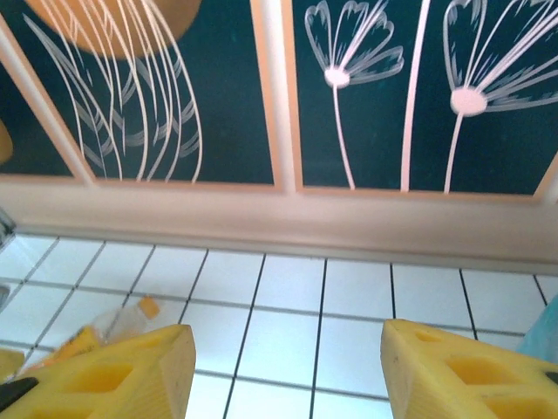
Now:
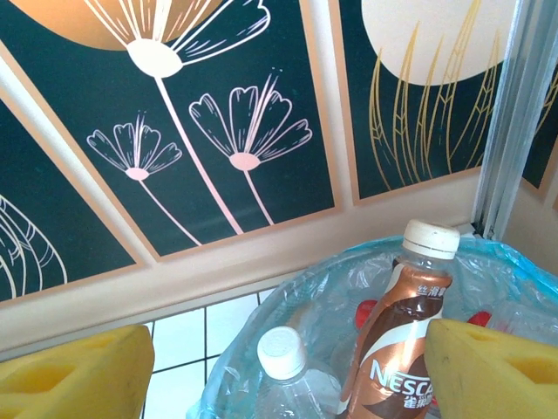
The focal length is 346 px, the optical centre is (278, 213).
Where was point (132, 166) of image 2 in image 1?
[337, 64]
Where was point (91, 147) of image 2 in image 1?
[304, 26]
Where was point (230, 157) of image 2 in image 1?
[455, 90]
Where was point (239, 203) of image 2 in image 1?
[426, 153]
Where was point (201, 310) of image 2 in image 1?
[321, 261]
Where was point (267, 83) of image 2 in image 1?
out of view
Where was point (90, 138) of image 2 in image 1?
[310, 12]
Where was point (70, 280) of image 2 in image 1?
[198, 180]
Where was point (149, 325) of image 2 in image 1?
[258, 257]
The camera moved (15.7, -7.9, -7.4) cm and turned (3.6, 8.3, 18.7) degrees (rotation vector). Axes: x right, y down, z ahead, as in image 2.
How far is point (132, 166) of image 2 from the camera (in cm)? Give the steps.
Match in image 1: (337, 64)
Lens distortion: small
With the camera's turn undone = (337, 64) rotated by (-3.6, -8.3, -18.7) degrees = (241, 87)
Disparity in x = 241 - 132 = 109 px
Pixels from centre = 241 - 278 = -37 px
Depth = (focal length * move right - pixels from centre * move ahead) / disparity = (346 * 15.7 - (-37) * (-7.4)) / 109 = (5432.2 - 273.8) / 109 = 5158.4 / 109 = 47.3 cm
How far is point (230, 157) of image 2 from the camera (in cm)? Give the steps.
Match in image 1: (455, 90)
Lens distortion: small
With the camera's turn undone = (455, 90) rotated by (-3.6, -8.3, -18.7) degrees = (353, 81)
Disparity in x = 353 - 230 = 123 px
Pixels from centre = 353 - 278 = 75 px
Depth = (focal length * move right - pixels from centre * move ahead) / disparity = (346 * 15.7 - 75 * (-7.4)) / 123 = (5432.2 - (-555)) / 123 = 5987.2 / 123 = 48.7 cm
